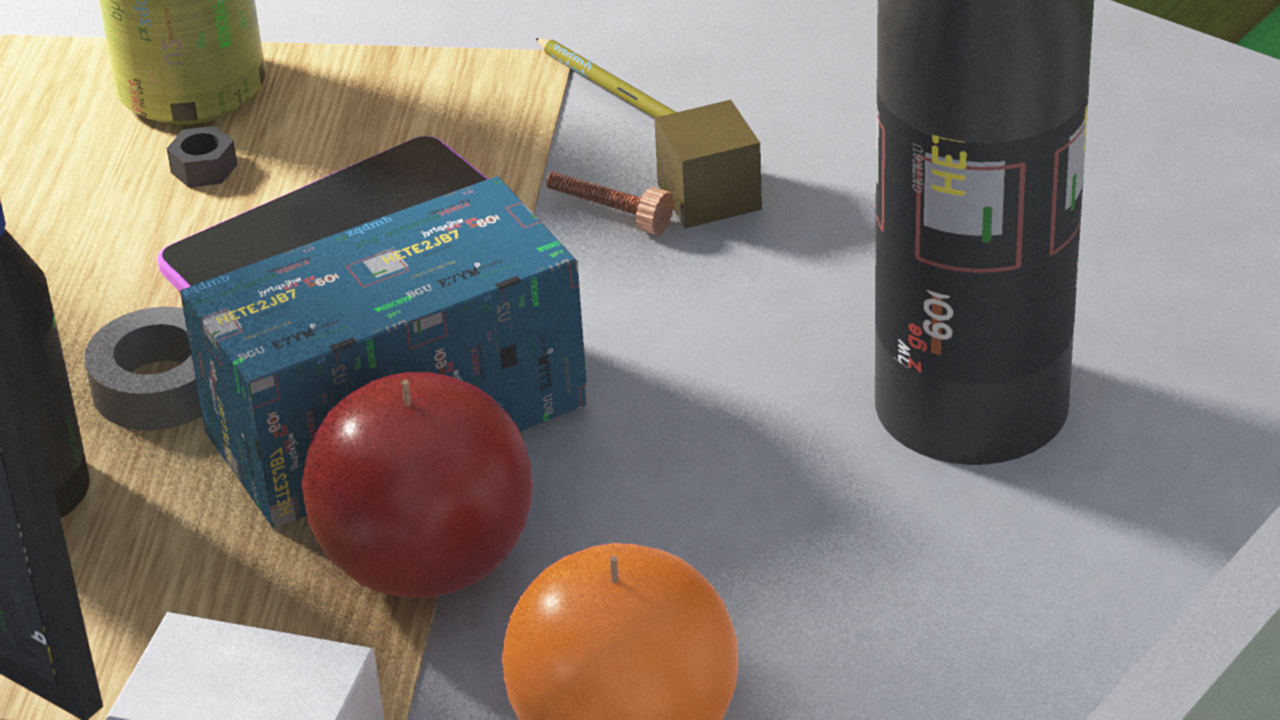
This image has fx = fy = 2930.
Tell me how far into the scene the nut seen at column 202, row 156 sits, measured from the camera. About 50.3 inches from the camera.
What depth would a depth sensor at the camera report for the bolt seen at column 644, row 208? Estimated at 48.5 inches.
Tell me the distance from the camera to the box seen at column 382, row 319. Maybe 42.8 inches.
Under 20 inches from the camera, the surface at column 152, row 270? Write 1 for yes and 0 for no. 0
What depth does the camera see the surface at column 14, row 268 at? Close to 41.6 inches.
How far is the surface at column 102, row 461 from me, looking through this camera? It's about 45.0 inches away.
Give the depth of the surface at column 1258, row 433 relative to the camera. 44.4 inches from the camera.
